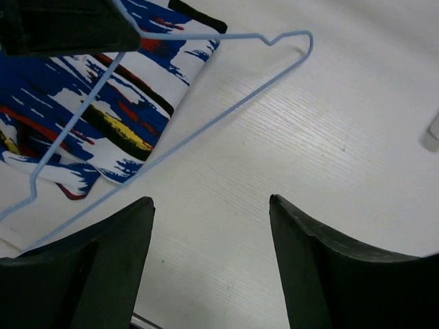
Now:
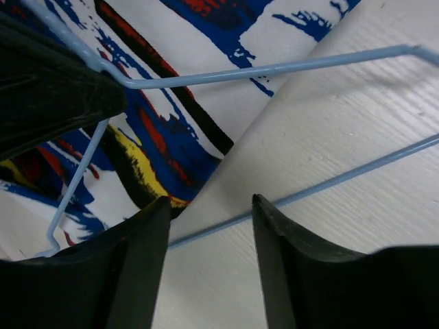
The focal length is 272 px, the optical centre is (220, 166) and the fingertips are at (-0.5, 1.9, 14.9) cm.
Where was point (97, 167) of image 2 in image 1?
[91, 138]
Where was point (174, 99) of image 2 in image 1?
[140, 92]
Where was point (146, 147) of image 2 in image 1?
[124, 120]
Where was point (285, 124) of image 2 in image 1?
[195, 104]
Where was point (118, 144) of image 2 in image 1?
[106, 122]
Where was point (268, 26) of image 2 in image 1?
[182, 56]
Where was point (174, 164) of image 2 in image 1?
[144, 124]
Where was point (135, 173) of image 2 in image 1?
[120, 135]
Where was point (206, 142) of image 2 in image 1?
[161, 109]
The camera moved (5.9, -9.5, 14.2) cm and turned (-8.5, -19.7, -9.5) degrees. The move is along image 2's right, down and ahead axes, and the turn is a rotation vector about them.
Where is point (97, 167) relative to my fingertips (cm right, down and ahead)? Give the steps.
Same point in image 1: (91, 138)
Lens distortion: small
With the camera's turn undone = (91, 138) rotated by (8.5, 19.7, 9.5) degrees = (200, 88)
Disparity in x = 200 − 97 = 103 px
Pixels from centre = 200 − 220 = -20 px
Depth = (focal length × move right − pixels from centre × move ahead) / disparity = (272 × 5.9 − (-20) × 14.2) / 103 = (1604.8 − (-284)) / 103 = 1888.8 / 103 = 18.3 cm
Right of the camera = (x − centre x) × depth / focal length = (97 − 220) × 18.3 / 272 = -8.3 cm
Down from the camera = (y − centre y) × depth / focal length = (167 − 166) × 18.3 / 272 = 0.1 cm
Offset = (right, down, depth) − fingertips = (-8.3, 0.1, 18.3) − (-0.5, 1.9, 14.9) = (-7.8, -1.8, 3.4) cm
Between the fingers? no
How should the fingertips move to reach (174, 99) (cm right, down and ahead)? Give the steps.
Same point in image 1: (140, 92)
Lens distortion: small
With the camera's turn undone = (140, 92) rotated by (8.5, 19.7, 9.5) degrees = (251, 45)
Disparity in x = 251 − 174 = 77 px
Pixels from centre = 251 − 220 = 31 px
Depth = (focal length × move right − pixels from centre × move ahead) / disparity = (272 × 5.9 − 31 × 14.2) / 77 = (1604.8 − 440.2) / 77 = 1164.6 / 77 = 15.1 cm
Right of the camera = (x − centre x) × depth / focal length = (174 − 220) × 15.1 / 272 = -2.6 cm
Down from the camera = (y − centre y) × depth / focal length = (99 − 166) × 15.1 / 272 = -3.7 cm
Offset = (right, down, depth) − fingertips = (-2.6, -3.7, 15.1) − (-0.5, 1.9, 14.9) = (-2.1, -5.6, 0.2) cm
Between the fingers? no
